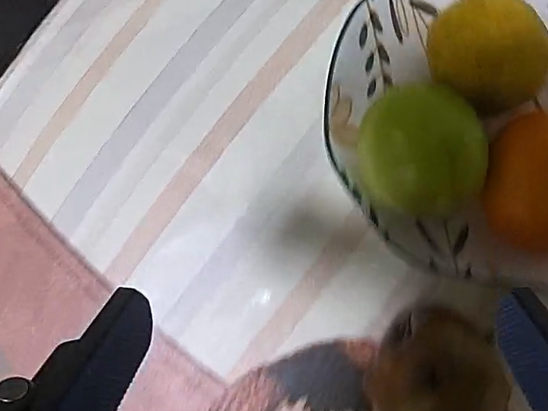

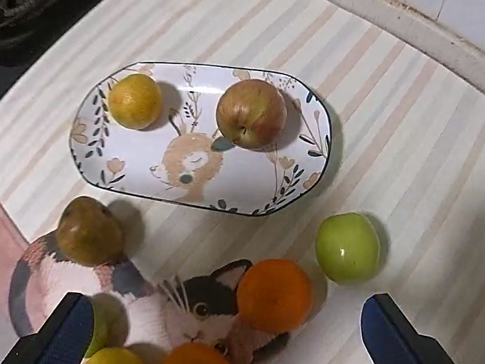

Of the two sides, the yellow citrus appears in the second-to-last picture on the right.
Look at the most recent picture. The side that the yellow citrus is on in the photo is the left.
